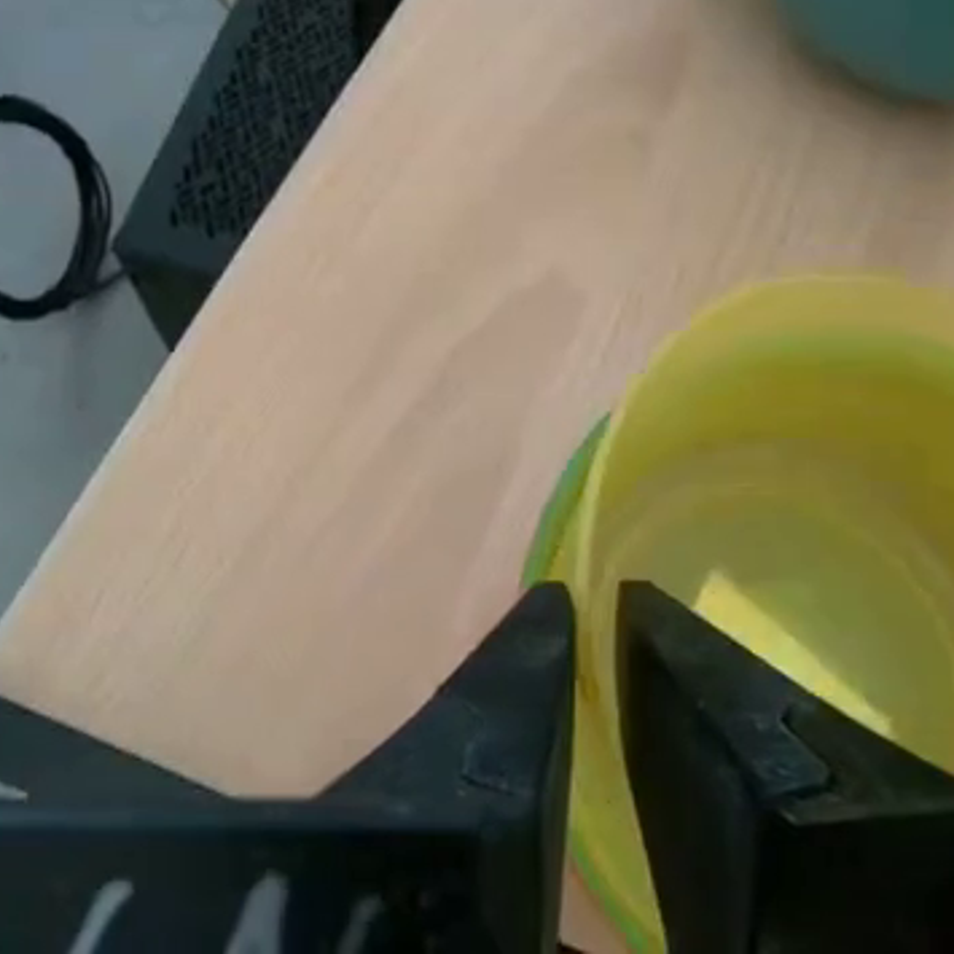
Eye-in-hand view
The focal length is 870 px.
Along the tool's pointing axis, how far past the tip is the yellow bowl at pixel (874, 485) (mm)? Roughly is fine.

46 mm

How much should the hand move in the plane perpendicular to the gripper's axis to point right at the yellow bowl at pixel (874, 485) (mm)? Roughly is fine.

51 mm to the right, 3 mm up

